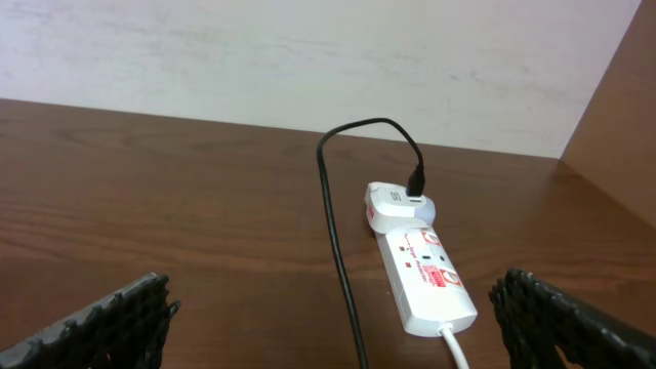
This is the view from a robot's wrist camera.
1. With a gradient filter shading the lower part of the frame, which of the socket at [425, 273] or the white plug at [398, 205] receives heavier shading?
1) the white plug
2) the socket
2
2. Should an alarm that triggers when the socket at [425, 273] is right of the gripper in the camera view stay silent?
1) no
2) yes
1
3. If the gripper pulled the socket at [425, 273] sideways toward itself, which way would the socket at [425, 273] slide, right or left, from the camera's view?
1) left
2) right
1
